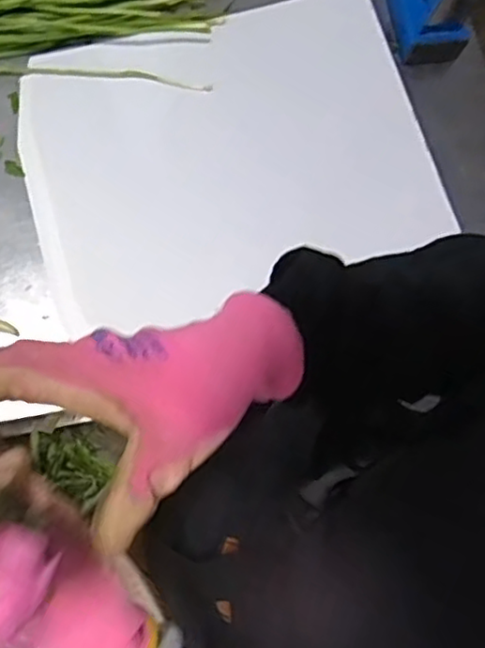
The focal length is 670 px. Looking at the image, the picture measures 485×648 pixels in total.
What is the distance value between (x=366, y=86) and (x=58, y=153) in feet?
1.110

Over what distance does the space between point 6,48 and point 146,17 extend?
0.157 m

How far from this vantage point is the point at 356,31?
0.756 metres

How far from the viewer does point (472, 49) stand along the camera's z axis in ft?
2.570

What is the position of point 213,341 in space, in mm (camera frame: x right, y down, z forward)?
(-15, 7, 300)

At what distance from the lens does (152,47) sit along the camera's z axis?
28.48 inches

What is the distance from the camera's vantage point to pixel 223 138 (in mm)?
744

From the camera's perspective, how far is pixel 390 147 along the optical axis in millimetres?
743

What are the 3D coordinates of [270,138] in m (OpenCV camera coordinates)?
(0.025, -0.205, 0.747)

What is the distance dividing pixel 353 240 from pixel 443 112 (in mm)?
164

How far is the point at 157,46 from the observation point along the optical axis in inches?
28.57

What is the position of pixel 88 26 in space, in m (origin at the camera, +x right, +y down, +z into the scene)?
(-0.170, -0.324, 0.707)

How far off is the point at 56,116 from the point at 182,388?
0.508m

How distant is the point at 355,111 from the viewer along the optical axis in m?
0.744

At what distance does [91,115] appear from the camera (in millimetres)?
706

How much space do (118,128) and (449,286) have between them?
18.87 inches

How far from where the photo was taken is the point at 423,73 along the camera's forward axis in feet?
2.518
